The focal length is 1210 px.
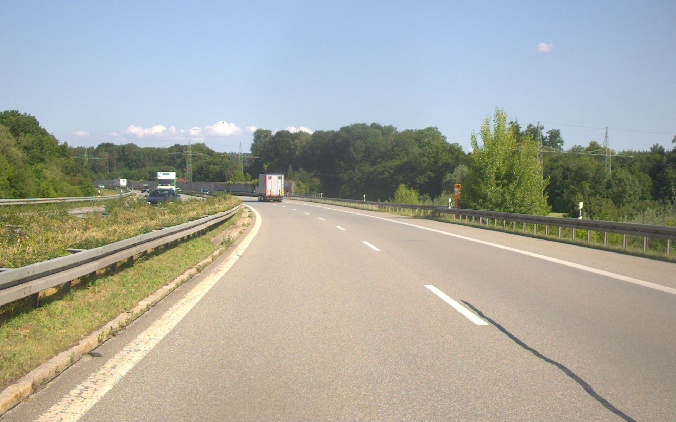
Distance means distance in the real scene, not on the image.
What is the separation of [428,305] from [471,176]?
54290 millimetres

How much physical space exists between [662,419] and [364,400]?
2136 millimetres

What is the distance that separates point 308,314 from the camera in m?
15.0

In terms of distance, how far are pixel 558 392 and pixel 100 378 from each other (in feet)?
12.1

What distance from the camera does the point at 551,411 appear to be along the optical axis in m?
8.33

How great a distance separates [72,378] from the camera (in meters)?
9.96

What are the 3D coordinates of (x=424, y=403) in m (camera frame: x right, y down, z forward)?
(0.64, 1.41, 8.72)

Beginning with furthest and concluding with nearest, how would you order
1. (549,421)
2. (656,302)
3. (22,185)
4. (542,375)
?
(22,185), (656,302), (542,375), (549,421)

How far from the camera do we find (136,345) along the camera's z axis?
39.3ft

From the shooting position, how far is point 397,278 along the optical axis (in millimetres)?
21151

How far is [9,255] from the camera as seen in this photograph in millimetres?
12534

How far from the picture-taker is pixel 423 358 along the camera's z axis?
11.1 m

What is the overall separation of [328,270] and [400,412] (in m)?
14.9

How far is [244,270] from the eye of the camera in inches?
916

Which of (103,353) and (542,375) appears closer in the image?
(542,375)

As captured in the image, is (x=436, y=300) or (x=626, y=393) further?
(x=436, y=300)

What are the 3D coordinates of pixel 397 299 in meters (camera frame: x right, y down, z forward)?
(0.88, 1.31, 17.25)

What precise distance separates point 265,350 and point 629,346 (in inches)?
141

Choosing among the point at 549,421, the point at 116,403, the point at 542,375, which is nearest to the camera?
the point at 549,421

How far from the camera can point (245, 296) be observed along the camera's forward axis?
17473 millimetres

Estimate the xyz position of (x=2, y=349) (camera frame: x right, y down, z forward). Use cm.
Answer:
(-277, 118, 1005)

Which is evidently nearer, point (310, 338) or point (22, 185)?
point (310, 338)

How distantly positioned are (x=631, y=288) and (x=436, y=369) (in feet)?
30.8
